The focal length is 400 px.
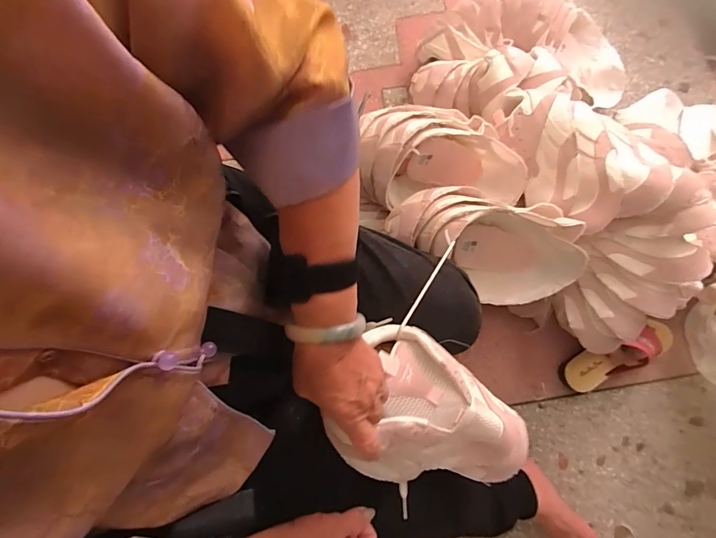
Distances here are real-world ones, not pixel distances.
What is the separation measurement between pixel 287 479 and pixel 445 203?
1.373ft

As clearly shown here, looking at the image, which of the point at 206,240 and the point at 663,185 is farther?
the point at 663,185

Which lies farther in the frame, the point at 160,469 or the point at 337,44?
the point at 160,469

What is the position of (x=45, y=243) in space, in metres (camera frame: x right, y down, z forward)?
(-0.130, -0.010, 0.168)

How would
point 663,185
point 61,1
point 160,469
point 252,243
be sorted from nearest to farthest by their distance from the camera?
point 61,1
point 160,469
point 252,243
point 663,185

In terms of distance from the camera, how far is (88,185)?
7.63 inches

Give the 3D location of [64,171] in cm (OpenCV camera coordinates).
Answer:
(-13.3, -4.4, 18.3)

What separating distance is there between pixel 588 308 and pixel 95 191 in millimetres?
699

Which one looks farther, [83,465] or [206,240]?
[206,240]

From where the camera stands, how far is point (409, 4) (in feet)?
3.139

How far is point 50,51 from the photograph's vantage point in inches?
5.88

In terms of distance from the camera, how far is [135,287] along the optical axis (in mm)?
200

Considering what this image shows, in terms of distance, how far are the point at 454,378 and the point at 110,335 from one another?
1.056 ft

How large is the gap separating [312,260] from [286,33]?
5.67 inches

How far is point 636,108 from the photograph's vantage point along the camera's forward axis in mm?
881

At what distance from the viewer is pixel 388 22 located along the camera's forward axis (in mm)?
953

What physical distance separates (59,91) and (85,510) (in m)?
0.205

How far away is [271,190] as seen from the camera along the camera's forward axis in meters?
0.285

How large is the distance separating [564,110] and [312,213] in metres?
0.499

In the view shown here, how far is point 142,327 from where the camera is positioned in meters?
0.207

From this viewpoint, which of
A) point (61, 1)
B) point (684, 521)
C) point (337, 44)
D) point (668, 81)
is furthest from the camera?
point (668, 81)

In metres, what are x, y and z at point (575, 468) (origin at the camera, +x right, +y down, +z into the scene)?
(0.414, 0.380, 0.751)

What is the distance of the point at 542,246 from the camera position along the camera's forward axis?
1.942 feet
